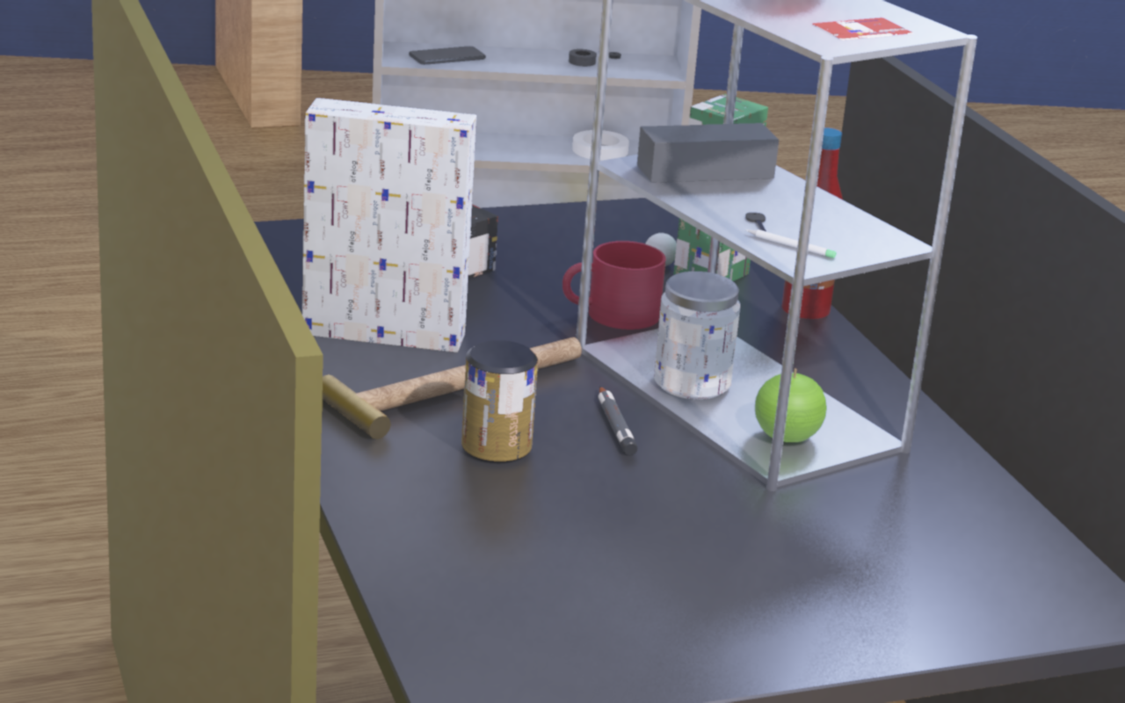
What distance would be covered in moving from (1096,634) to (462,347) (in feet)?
2.67

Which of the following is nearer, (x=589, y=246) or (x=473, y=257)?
(x=589, y=246)

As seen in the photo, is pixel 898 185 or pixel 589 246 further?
pixel 898 185

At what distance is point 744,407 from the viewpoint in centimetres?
228.0

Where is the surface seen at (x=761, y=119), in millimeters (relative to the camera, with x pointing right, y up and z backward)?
(245, 286, -2537)

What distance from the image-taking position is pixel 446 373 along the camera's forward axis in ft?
7.43

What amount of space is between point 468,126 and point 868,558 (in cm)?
65.2

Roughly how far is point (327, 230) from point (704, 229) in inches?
17.73

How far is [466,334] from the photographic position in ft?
7.93

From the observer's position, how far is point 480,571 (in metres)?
1.95

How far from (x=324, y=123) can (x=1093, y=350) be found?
2.996 feet

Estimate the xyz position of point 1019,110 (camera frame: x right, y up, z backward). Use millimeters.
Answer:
(1179, 622, -5314)

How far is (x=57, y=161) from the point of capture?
4525 mm

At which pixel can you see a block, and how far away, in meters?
[707,152], 2.248 meters

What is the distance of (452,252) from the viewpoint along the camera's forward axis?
231.9cm

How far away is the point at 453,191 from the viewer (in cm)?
228.7

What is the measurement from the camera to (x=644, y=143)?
7.414 feet

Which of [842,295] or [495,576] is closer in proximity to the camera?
[495,576]

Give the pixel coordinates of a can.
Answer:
[499,401]
